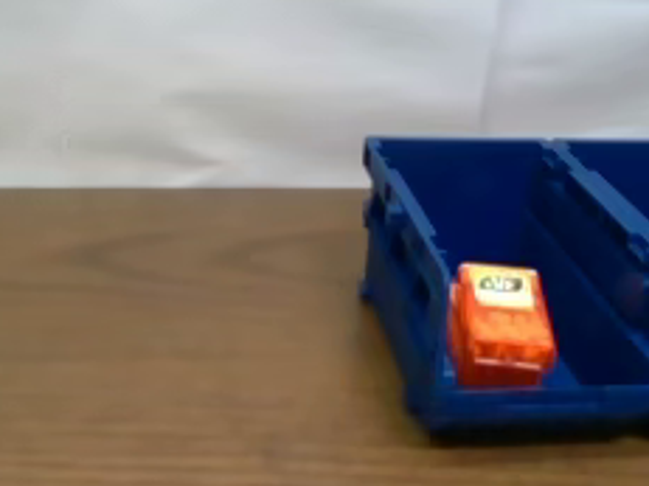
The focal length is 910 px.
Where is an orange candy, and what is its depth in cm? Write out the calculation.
Pixel: (504, 341)
Edge pixels: (450, 324), (549, 324)
Span in pixels = 549 - 450 = 99 px
Physical span ≈ 4.1 cm
Depth = focal length · physical span / span in pixels = 910 · 4.1 / 99 = 37.7 cm
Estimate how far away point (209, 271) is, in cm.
51.6
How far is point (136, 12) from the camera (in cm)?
54.0
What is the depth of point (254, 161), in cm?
59.5
